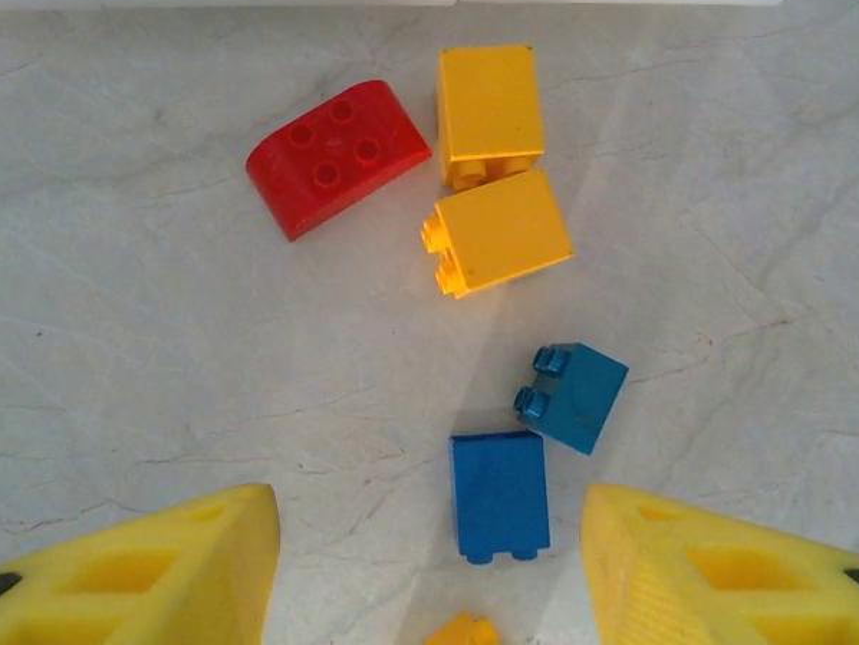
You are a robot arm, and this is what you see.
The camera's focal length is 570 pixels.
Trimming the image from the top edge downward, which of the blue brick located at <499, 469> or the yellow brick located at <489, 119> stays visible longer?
The blue brick.
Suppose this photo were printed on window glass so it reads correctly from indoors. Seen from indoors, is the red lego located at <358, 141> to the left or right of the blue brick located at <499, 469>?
Left.
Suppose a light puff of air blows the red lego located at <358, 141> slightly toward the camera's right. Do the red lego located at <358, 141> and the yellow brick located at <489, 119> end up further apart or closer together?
Closer together.
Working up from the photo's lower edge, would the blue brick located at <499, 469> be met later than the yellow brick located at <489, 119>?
No.
